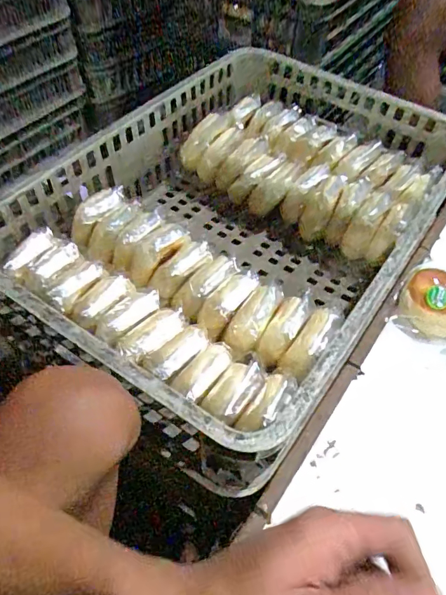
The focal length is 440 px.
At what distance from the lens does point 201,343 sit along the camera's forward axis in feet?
1.528

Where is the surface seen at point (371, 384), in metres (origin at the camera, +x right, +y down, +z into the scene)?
(0.183, 0.108, 0.535)

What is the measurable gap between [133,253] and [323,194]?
284mm

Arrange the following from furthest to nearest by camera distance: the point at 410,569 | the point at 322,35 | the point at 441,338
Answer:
the point at 322,35 → the point at 441,338 → the point at 410,569

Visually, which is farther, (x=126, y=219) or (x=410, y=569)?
(x=126, y=219)

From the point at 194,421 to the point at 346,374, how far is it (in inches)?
9.79

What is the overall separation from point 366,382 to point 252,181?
34.6 centimetres

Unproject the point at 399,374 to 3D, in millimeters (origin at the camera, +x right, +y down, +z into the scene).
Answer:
(223, 98, 548)

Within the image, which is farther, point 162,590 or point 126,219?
point 126,219

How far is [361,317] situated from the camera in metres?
0.431

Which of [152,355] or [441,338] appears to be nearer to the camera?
[152,355]

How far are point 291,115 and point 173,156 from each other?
22.4cm

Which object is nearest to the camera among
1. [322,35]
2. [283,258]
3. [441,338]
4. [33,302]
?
[33,302]

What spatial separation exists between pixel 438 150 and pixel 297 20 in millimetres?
541

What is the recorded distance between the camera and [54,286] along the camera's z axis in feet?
1.670

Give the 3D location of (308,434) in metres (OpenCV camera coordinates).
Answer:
(0.094, 0.151, 0.470)

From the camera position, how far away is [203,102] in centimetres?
76.8

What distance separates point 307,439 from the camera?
472 mm

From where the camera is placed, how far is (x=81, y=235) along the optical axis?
1.907 ft

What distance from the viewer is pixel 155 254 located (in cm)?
55.7

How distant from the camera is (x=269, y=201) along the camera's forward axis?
27.07 inches

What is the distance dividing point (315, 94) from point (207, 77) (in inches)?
7.32

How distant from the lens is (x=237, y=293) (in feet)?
1.667
